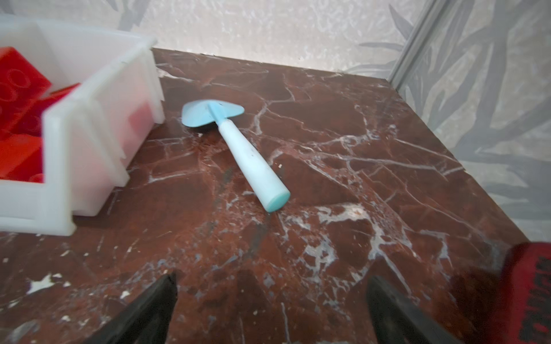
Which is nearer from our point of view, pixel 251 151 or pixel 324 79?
pixel 251 151

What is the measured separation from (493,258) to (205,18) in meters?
0.532

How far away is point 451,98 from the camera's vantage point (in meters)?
0.344

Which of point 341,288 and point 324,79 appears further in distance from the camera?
point 324,79

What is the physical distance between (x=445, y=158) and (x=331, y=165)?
0.558 ft

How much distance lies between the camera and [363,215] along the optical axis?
0.611 ft

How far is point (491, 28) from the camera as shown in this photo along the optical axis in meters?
0.292

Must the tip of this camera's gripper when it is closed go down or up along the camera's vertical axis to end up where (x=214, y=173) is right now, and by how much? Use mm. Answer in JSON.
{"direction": "up", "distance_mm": 50}

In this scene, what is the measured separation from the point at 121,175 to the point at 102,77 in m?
0.069

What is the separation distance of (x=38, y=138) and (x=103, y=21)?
15.24 inches

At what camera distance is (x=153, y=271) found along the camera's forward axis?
0.135 metres

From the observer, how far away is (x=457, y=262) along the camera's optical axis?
16.6cm

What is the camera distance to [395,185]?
217 mm

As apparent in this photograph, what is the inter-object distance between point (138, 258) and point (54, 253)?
0.056 meters

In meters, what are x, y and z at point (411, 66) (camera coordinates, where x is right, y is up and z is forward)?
(0.310, 0.217, 0.418)

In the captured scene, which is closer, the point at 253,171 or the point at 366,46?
the point at 253,171

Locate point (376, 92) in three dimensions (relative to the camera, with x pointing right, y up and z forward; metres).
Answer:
(0.209, 0.145, 0.372)

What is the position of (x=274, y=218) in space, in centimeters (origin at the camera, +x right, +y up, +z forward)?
(0.5, -3.8, 17.2)

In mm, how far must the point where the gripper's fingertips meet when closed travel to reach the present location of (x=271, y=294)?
49

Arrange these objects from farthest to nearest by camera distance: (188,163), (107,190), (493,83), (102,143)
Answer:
(493,83) → (188,163) → (107,190) → (102,143)

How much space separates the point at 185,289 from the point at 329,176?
16.4cm

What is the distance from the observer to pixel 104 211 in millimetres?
156

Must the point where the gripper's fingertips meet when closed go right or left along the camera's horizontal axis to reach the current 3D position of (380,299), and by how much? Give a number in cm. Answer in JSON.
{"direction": "right", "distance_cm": 4.8}

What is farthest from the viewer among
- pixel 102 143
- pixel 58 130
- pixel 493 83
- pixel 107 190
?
pixel 493 83

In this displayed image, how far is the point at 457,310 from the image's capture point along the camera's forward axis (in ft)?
0.464

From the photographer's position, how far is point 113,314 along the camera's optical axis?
0.117 metres

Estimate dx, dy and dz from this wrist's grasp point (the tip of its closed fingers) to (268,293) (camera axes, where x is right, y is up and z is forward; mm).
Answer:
(1, -28, 40)
